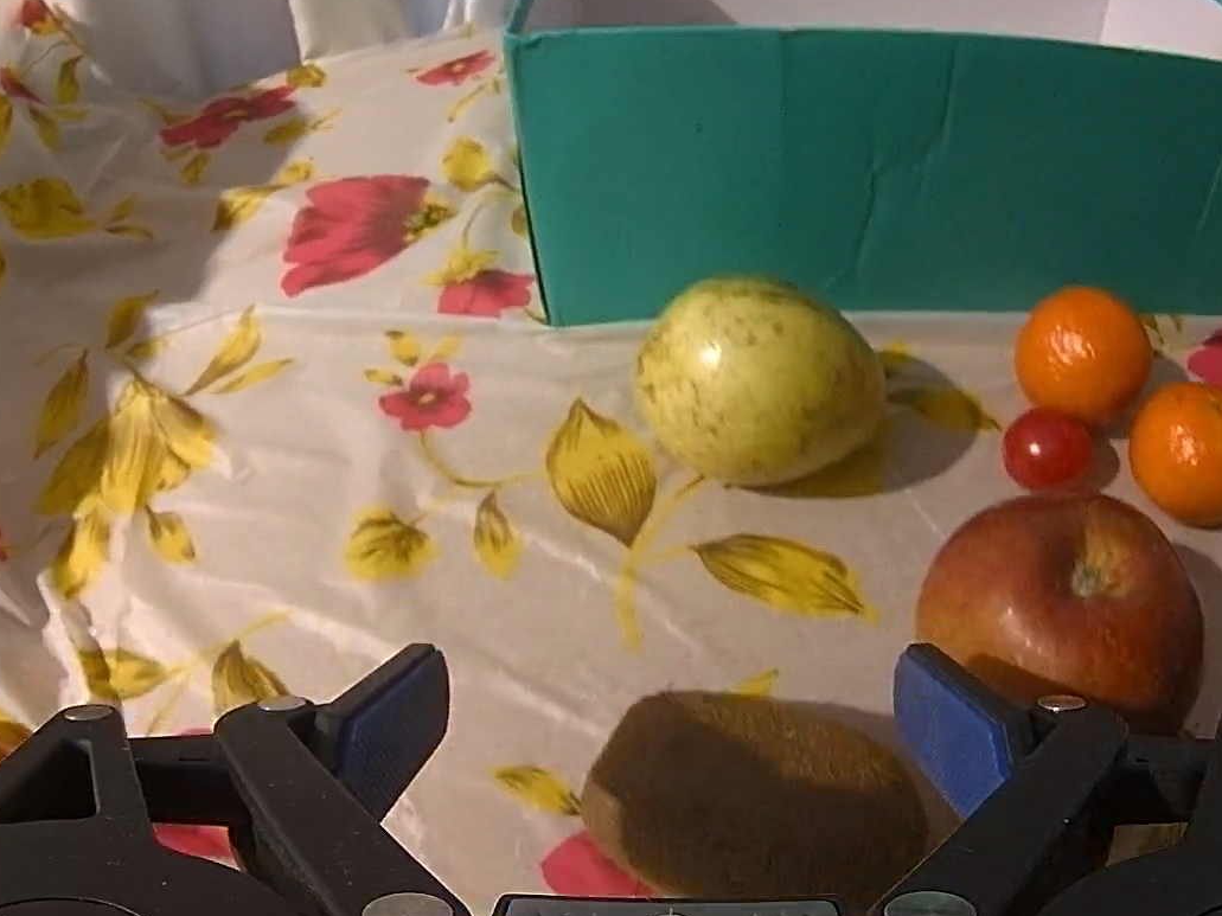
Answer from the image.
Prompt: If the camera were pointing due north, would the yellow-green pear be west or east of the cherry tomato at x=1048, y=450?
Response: west

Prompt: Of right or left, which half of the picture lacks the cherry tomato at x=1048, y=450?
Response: left

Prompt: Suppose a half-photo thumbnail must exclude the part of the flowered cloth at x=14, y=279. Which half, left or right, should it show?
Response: right

